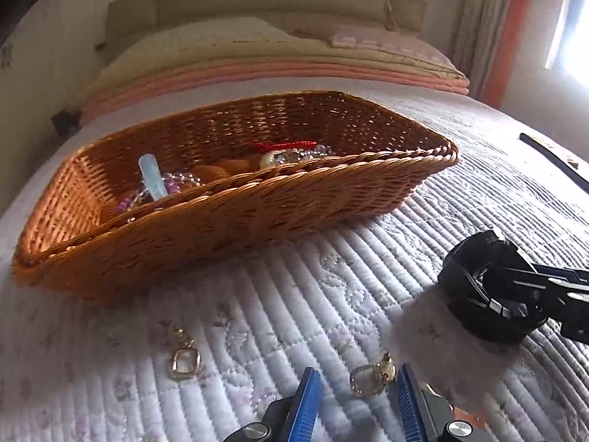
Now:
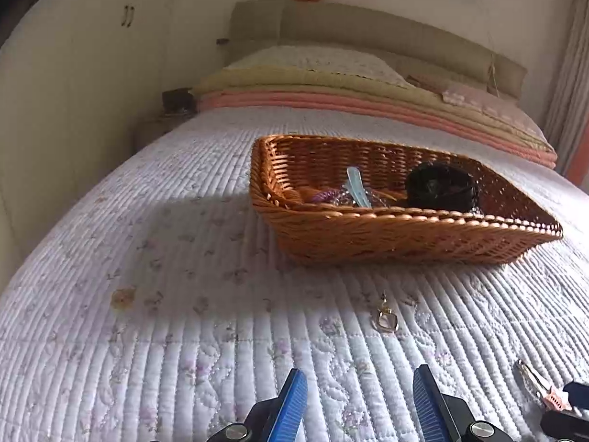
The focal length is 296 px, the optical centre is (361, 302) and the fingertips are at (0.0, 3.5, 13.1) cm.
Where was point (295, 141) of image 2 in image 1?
[110, 142]
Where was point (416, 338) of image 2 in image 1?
[225, 379]
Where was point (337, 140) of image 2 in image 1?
[154, 122]
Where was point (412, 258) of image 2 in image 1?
[229, 249]
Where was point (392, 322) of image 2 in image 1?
[191, 362]
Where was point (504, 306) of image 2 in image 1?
[375, 284]
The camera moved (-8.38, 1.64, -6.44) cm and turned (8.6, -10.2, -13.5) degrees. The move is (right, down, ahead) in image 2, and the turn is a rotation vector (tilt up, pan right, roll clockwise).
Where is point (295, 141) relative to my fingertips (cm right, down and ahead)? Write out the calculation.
Same point in image 1: (110, 142)
Lens distortion: too large to triangulate
Estimated depth ≈ 27.3 cm
Right of the camera ≈ -6.9 cm
Down from the camera ≈ -16.9 cm
From the fingertips = (right, down, depth) − fingertips = (-6.9, -16.9, 27.3) − (0.0, 3.5, 13.1) = (-6.9, -20.4, 14.2) cm
If I closed now, would that point be between the fingertips? no
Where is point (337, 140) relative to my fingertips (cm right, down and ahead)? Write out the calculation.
Same point in image 1: (154, 122)
Lens distortion: too large to triangulate
Estimated depth ≈ 28.5 cm
Right of the camera ≈ -2.6 cm
Down from the camera ≈ -17.6 cm
From the fingertips = (right, down, depth) − fingertips = (-2.6, -17.6, 28.5) − (0.0, 3.5, 13.1) = (-2.6, -21.1, 15.4) cm
If I closed now, would that point be between the fingertips? no
